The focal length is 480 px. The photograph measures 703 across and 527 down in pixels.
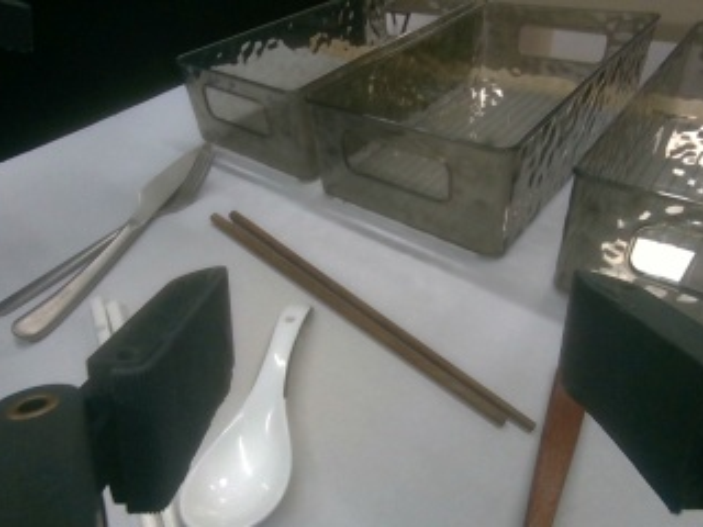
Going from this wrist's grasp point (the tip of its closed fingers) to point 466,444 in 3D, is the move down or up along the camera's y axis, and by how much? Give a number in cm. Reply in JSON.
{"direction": "down", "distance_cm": 7.1}

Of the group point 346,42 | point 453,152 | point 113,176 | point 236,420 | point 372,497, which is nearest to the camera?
point 372,497

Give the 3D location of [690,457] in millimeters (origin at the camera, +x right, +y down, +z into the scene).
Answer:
(47, 27, 66)

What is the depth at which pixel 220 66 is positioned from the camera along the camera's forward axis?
450 millimetres

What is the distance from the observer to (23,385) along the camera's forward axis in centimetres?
26.2

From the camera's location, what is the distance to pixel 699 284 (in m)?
0.214

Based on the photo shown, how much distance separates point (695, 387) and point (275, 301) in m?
0.245

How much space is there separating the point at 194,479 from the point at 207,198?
244mm

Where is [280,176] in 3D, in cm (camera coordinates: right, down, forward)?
(-5.9, -7.2, 39.8)

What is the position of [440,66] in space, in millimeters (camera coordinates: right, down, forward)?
(83, -184, 445)

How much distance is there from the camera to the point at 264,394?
0.227m

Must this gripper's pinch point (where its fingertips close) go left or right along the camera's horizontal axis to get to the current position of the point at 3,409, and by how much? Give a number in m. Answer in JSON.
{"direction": "left", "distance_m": 0.054}

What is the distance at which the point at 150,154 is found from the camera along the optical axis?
1.499ft

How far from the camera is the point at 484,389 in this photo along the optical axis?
8.94 inches

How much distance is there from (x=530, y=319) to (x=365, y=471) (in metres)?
0.120

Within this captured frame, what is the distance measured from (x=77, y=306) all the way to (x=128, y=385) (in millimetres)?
287

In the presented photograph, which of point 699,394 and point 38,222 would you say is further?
point 38,222

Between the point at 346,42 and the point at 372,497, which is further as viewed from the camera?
the point at 346,42

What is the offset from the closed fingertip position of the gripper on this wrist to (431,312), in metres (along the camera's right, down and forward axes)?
(0.036, 0.019, 0.157)

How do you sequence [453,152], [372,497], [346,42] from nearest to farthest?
[372,497], [453,152], [346,42]

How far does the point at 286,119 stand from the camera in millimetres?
357

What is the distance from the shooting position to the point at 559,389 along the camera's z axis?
0.220 metres

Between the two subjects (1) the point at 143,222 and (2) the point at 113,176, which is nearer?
(1) the point at 143,222

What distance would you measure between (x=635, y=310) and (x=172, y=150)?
1.489 feet

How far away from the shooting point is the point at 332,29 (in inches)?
20.91

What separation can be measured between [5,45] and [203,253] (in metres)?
0.162

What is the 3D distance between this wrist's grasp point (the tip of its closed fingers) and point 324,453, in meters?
0.129
